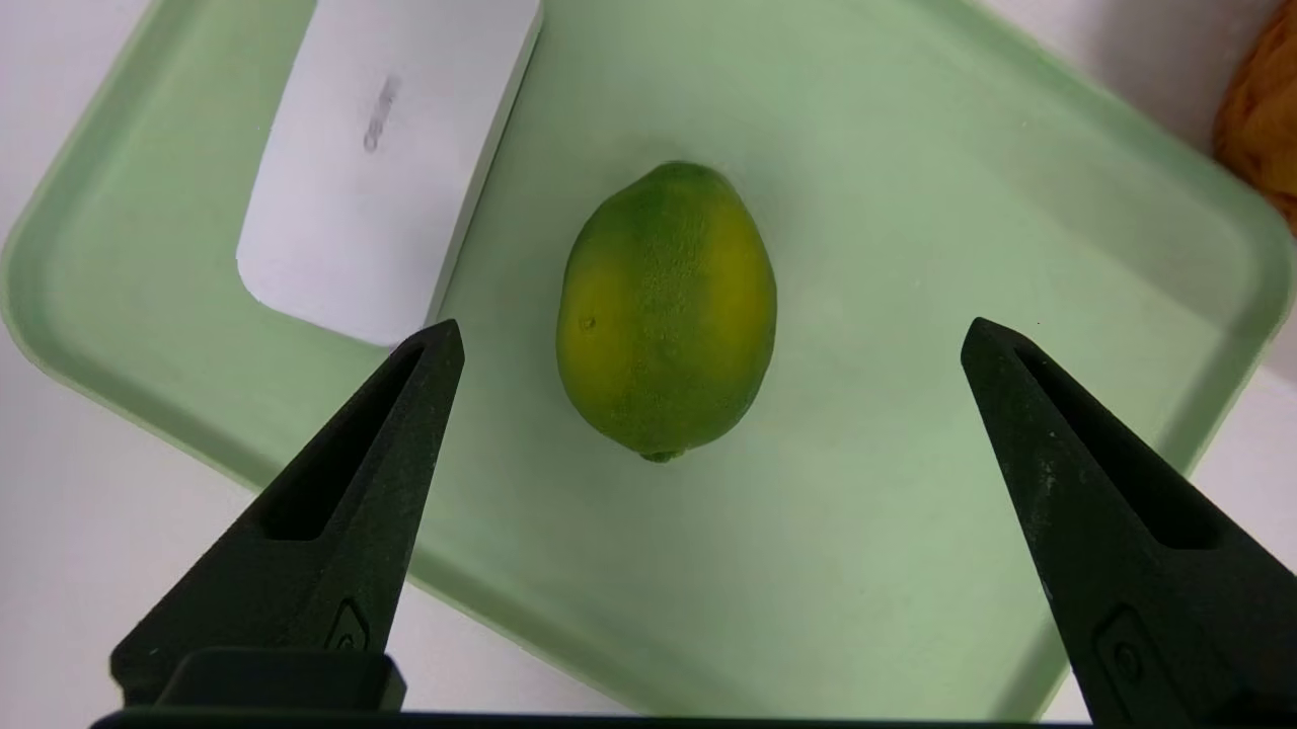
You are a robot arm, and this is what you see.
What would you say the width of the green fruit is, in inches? 2 inches
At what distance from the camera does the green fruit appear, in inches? 7 inches
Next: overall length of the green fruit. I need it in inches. 3 inches
